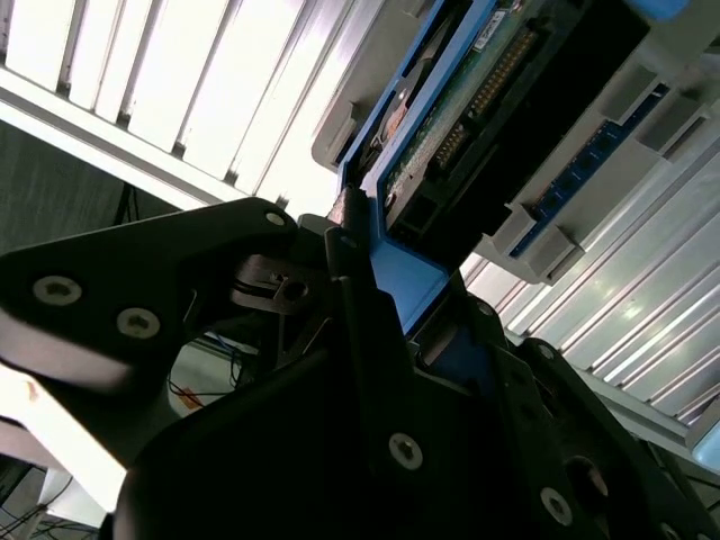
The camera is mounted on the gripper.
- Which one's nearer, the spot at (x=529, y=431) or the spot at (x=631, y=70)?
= spot at (x=529, y=431)
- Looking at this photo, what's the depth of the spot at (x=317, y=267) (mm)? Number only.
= 114
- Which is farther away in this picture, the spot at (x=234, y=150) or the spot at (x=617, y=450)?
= spot at (x=234, y=150)
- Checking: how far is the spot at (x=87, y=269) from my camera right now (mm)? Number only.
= 75
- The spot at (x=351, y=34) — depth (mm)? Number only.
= 270
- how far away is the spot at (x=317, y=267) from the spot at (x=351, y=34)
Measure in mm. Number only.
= 211
